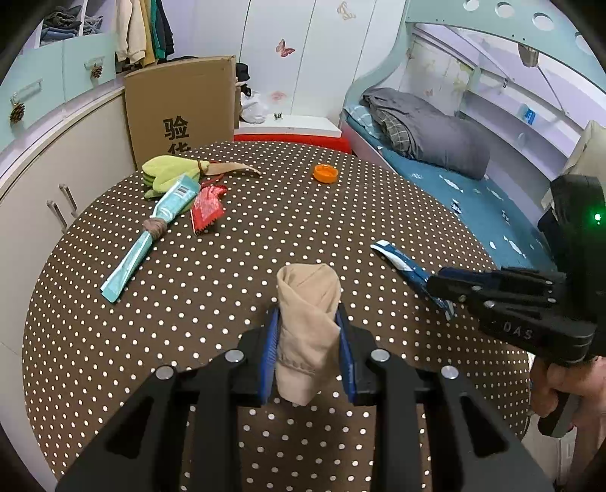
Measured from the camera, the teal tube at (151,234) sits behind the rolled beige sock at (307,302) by 5.9 cm.
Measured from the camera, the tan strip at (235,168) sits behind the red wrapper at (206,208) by 6.4 cm.
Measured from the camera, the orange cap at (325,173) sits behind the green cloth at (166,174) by 6.5 cm.
